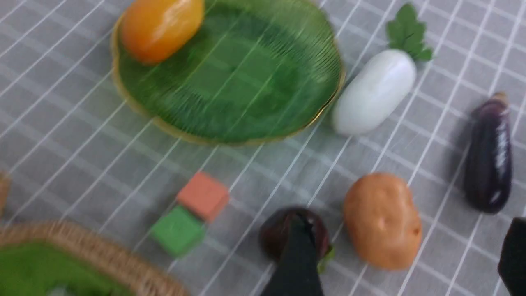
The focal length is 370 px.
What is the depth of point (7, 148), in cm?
39.8
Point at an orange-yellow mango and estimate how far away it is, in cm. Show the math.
Location: (160, 26)
Edges: (120, 32), (195, 32)
Apparent size = 195 − 120 = 75 px
Actual size ≈ 8.3 cm
Distance = focal length × actual size ÷ apparent size = 370 × 8.3 ÷ 75 = 40.9 cm
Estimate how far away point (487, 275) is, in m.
0.107
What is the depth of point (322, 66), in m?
0.444
